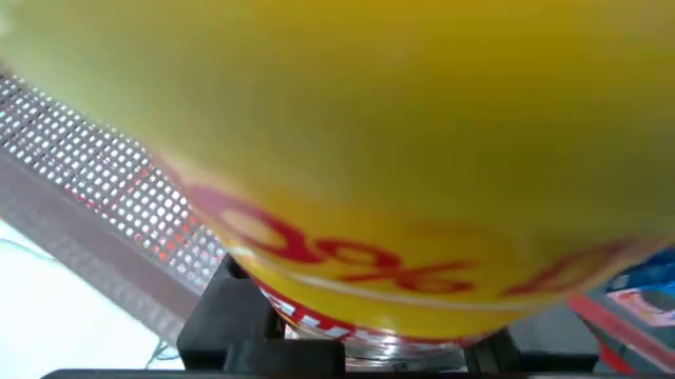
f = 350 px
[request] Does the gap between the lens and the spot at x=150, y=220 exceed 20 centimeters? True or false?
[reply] true
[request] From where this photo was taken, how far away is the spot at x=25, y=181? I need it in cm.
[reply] 33.5 centimeters
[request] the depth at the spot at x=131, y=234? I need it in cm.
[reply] 33.3 centimeters
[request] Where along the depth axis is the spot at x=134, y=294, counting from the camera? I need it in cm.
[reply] 31.9 centimeters
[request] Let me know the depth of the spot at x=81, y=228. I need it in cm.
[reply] 32.8 centimeters
